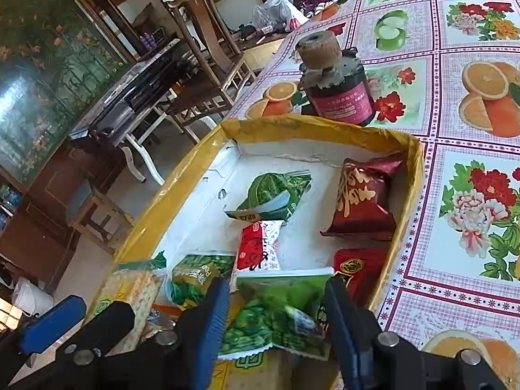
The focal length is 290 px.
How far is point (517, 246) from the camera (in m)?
0.12
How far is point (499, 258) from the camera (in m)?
0.13
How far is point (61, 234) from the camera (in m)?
2.12
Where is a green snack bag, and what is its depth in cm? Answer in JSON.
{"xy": [274, 194], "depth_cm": 19.5}
